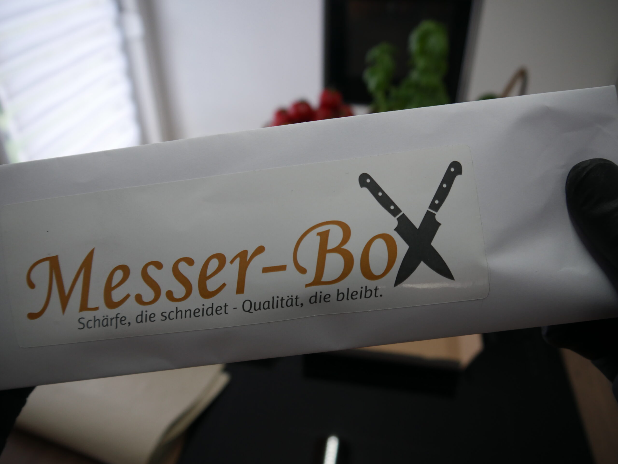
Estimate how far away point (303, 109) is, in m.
1.026
